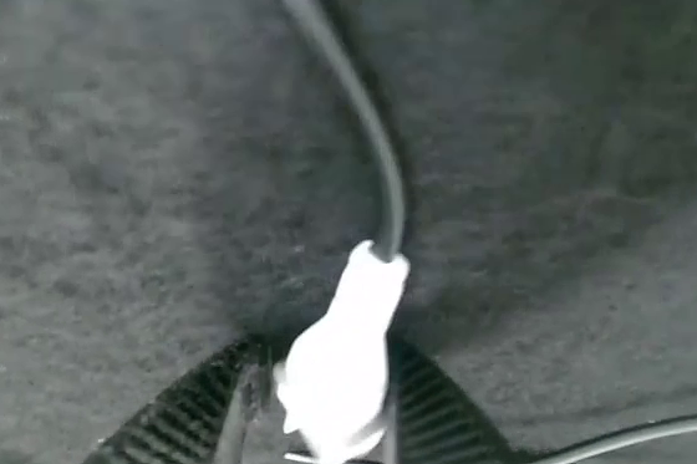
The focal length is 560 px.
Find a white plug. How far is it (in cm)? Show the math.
Pixel: (331, 380)
Opposite edges: (289, 352), (388, 367)
Size in pixels = √((388 - 289)² + (367 - 352)²) = 100 px
Real size ≈ 1.9 cm
Depth = focal length × real size / size in pixels = 560 × 1.9 / 100 = 10.6 cm
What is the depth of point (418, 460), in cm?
9.1
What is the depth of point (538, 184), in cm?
8.4
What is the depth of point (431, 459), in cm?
9.1
